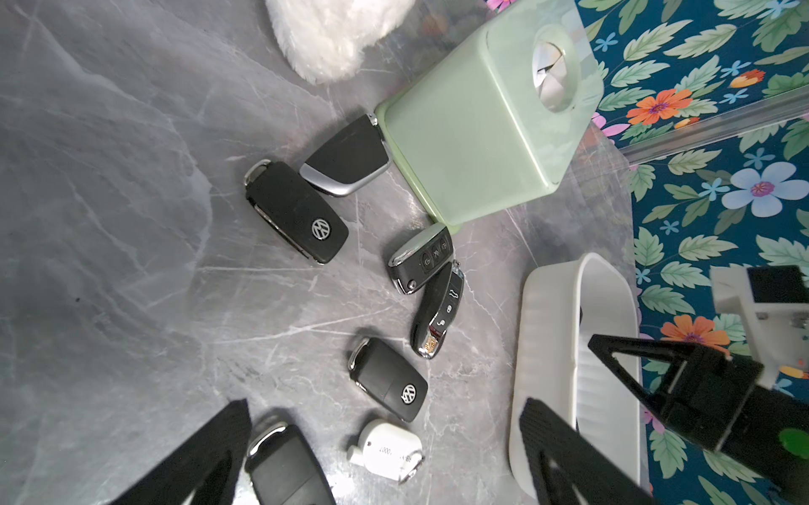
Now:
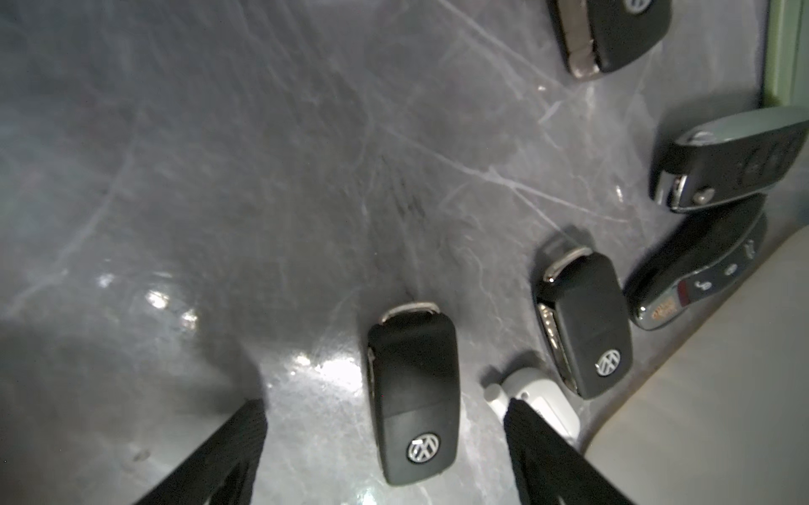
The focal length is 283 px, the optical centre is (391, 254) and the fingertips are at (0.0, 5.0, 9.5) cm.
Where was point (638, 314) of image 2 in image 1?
[420, 352]
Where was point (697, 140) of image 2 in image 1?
[396, 262]
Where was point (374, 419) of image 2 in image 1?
out of view
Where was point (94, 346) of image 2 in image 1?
out of view
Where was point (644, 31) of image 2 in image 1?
[334, 242]
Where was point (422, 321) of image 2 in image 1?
[275, 439]
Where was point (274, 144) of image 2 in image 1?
[143, 388]
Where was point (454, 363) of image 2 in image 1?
[307, 452]
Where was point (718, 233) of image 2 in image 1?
[436, 292]
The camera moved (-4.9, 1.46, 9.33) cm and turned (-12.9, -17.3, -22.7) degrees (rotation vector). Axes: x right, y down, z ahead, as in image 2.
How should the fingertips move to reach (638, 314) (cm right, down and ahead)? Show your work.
In image 1: (420, 352)
Lens distortion: small
With the camera's turn undone = (420, 352) rotated by (12.9, 17.3, 22.7) degrees = (476, 310)
Parallax in x = 476 - 638 = -162 px
Pixels from centre = 476 - 391 = 85 px
Depth = (focal length * move right - pixels from centre * move ahead) / parallax = (283 * (-4.9) - 85 * 9.33) / (-162) = (-1386.7 - 793.05) / (-162) = -2179.75 / (-162) = 13.5 cm
Right of the camera: about 11.9 cm
Down from the camera: about 2.7 cm
Offset = (right, down, depth) - fingertips = (11.9, 2.7, 13.5) - (0.0, 5.0, 9.5) = (11.9, -2.3, 4.0) cm
Between the fingers? no
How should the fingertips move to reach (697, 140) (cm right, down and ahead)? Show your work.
In image 1: (396, 262)
Lens distortion: small
With the camera's turn undone = (396, 262) rotated by (12.9, 17.3, 22.7) degrees = (493, 217)
Parallax in x = 493 - 697 = -204 px
Pixels from centre = 493 - 391 = 102 px
Depth = (focal length * move right - pixels from centre * move ahead) / parallax = (283 * (-4.9) - 102 * 9.33) / (-204) = (-1386.7 - 951.66) / (-204) = -2338.36 / (-204) = 11.5 cm
Right of the camera: about 12.5 cm
Down from the camera: about -4.3 cm
Offset = (right, down, depth) - fingertips = (12.5, -4.3, 11.5) - (0.0, 5.0, 9.5) = (12.5, -9.3, 2.0) cm
Between the fingers? no
